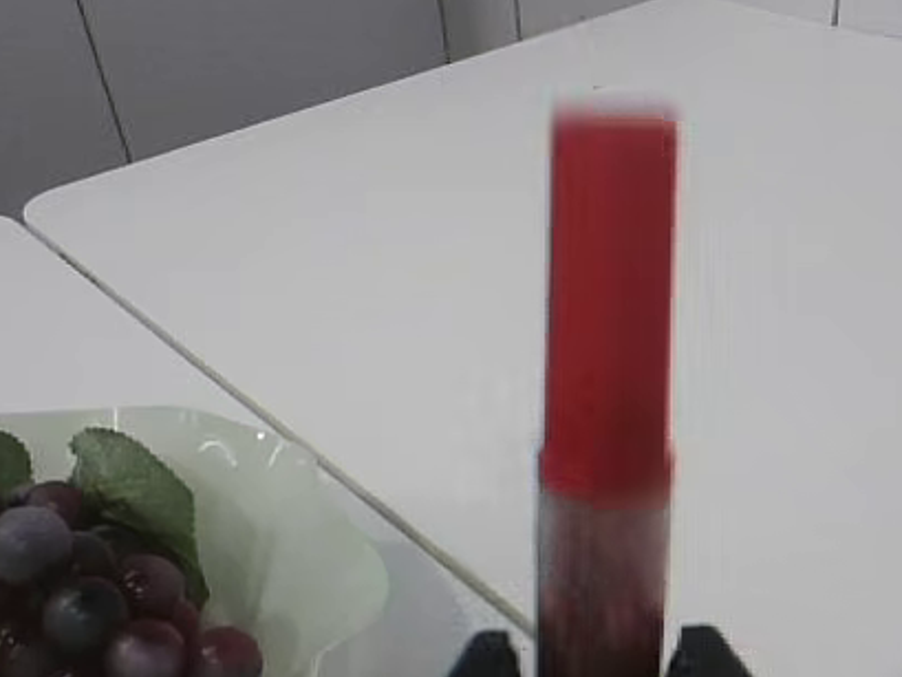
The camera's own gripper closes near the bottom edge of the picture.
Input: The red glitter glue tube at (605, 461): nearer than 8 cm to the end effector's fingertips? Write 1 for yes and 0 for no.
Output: 1
